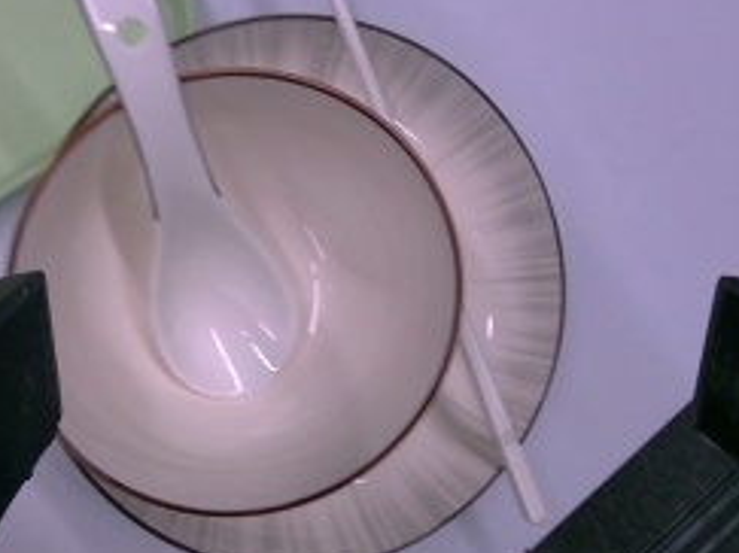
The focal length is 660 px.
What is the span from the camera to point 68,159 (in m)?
0.156

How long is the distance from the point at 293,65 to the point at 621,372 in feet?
0.606

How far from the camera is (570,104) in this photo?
0.920 feet

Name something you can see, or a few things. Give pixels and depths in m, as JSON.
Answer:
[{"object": "plate", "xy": [512, 223], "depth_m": 0.247}, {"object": "bowl", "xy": [375, 332], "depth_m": 0.214}]

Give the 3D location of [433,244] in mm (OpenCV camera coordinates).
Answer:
(17, -9, 187)

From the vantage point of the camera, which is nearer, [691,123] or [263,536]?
[263,536]

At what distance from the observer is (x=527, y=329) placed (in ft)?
0.818

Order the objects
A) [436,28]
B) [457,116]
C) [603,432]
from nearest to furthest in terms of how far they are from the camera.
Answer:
[457,116] < [436,28] < [603,432]

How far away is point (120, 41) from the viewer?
147 millimetres

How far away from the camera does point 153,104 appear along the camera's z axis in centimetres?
15.7

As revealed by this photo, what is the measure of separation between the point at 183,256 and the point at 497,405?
121mm

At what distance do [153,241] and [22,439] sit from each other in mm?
110

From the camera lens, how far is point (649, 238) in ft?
0.957

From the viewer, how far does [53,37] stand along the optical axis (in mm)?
216

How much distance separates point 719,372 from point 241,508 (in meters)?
0.119

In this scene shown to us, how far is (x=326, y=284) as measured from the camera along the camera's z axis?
225 millimetres

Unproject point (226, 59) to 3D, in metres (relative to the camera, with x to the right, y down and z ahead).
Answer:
(-0.047, -0.071, 0.212)

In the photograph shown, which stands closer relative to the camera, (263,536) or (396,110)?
(263,536)
